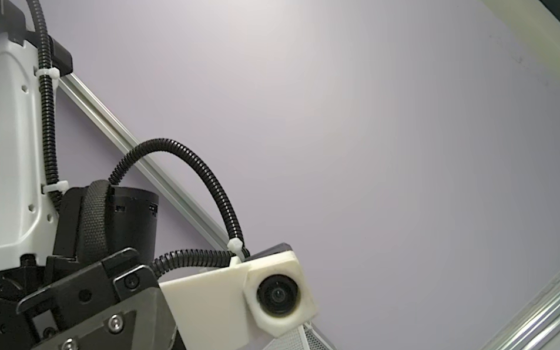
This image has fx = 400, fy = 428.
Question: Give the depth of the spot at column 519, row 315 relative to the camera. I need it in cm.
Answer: 74.6 centimetres from the camera.

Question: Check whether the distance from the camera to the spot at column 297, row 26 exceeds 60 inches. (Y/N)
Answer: N

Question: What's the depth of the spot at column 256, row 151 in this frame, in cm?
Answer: About 67.4 centimetres.

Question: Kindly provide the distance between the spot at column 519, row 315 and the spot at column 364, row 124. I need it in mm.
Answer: Just about 399 millimetres.

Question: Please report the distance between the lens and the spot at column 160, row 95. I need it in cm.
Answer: I'd estimate 64.5 centimetres.

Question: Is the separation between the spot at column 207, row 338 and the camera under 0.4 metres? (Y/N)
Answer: Y

